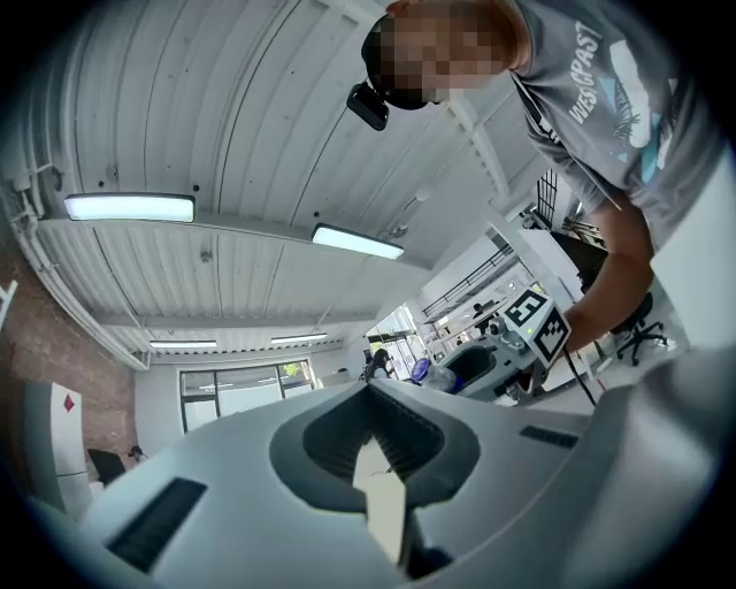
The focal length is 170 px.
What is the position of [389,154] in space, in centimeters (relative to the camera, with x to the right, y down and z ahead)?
(20.5, -140.8, 145.2)

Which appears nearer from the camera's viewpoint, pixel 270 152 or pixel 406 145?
pixel 270 152

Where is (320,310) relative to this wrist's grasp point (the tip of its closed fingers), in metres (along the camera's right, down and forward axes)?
(-1.054, 0.256, 3.565)

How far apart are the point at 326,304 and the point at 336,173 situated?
2.565 meters

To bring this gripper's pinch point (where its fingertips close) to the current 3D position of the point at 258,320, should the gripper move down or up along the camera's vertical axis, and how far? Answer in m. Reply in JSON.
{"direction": "down", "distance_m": 0.414}

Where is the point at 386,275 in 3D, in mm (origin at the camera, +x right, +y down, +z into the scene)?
(365, -406, 3454)

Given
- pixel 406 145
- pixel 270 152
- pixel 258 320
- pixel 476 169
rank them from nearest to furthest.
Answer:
pixel 270 152 → pixel 406 145 → pixel 476 169 → pixel 258 320

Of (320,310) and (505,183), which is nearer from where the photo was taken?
(505,183)

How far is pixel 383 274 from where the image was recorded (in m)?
3.364

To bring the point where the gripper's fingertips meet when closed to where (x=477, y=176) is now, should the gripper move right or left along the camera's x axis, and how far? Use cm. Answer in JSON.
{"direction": "right", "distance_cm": 158.0}

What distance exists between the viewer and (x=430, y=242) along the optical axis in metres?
3.041

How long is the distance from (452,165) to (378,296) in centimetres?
300.6

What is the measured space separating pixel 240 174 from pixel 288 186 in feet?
1.436

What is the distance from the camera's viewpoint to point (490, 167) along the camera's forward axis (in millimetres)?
1844

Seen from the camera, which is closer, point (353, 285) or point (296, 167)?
point (296, 167)

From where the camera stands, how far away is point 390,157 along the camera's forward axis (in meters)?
1.476

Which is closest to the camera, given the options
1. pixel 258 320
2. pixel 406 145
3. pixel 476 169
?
pixel 406 145

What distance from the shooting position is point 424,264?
356.3 centimetres

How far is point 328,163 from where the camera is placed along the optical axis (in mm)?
1346

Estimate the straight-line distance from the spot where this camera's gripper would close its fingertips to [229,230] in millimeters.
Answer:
1887

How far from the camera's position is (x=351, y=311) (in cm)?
432.2

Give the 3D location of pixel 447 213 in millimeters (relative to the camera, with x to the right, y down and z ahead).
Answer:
(1269, -1323, 2503)

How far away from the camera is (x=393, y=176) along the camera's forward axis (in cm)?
168.9

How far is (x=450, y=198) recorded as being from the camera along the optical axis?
2.240m

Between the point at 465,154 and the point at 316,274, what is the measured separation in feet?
8.714

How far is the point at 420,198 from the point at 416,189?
318 millimetres

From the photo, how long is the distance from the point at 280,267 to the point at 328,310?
67.75 inches
